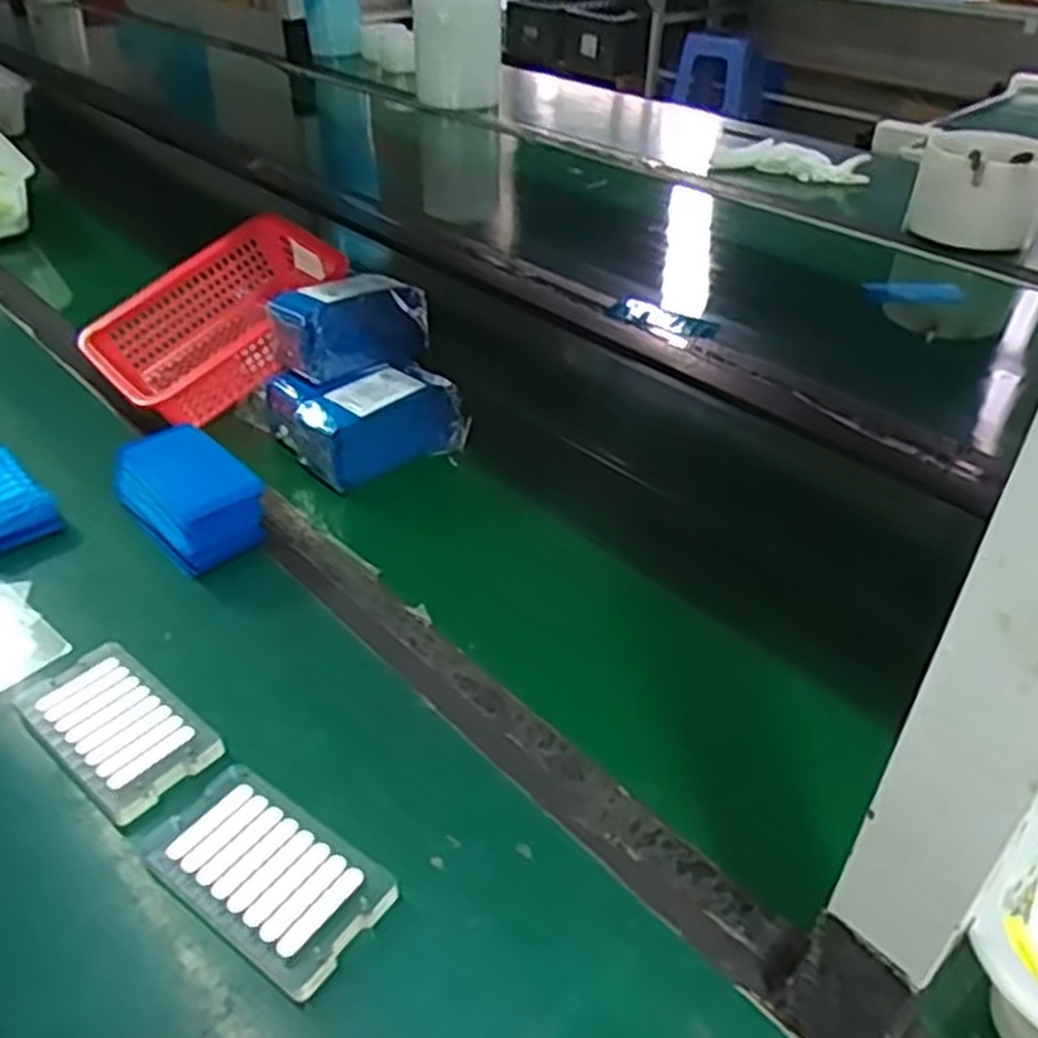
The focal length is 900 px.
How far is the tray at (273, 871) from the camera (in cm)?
45.3
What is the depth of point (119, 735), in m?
0.52
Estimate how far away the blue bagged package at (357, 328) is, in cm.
77.7
